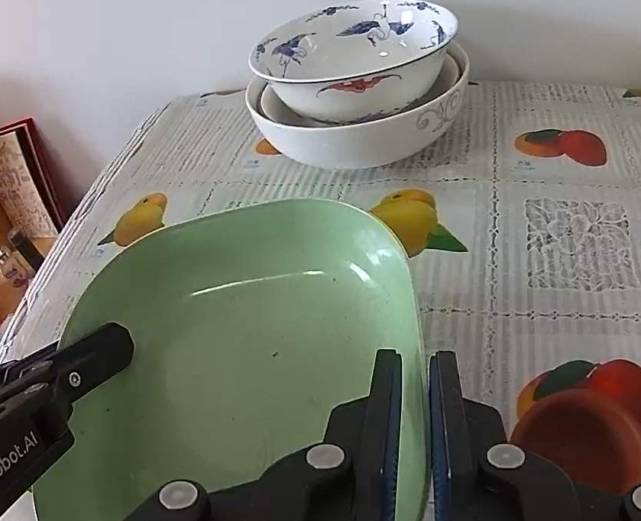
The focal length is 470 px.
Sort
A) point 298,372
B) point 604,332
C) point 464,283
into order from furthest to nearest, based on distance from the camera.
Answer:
point 464,283, point 604,332, point 298,372

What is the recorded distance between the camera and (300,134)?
340 millimetres

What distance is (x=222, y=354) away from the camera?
0.18 m

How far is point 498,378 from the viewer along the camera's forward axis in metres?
0.25

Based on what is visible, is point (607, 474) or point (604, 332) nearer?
point (607, 474)

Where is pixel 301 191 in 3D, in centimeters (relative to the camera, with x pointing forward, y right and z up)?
(39.5, -1.7, 5.8)

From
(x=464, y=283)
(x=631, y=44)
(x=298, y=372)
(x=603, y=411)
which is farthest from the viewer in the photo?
(x=631, y=44)

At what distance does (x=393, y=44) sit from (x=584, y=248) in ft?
0.90

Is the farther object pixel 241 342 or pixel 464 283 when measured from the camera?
pixel 464 283

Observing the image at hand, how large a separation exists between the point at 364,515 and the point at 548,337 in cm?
22.8

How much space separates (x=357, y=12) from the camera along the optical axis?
0.43 m

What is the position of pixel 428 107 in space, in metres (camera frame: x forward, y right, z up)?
(0.322, 0.076, 0.111)

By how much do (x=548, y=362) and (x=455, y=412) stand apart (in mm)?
192

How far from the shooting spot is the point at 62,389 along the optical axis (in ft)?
0.44

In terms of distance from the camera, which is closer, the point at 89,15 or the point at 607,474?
the point at 607,474

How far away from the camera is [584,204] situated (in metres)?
0.31

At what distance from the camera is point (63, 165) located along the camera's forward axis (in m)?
0.74

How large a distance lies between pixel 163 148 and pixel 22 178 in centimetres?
40.2

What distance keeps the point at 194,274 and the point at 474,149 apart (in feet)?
0.92

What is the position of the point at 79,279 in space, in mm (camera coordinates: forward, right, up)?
(394, -225, -18)

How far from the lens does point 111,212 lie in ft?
1.46

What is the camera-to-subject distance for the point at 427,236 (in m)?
0.33

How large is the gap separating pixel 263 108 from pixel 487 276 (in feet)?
0.77
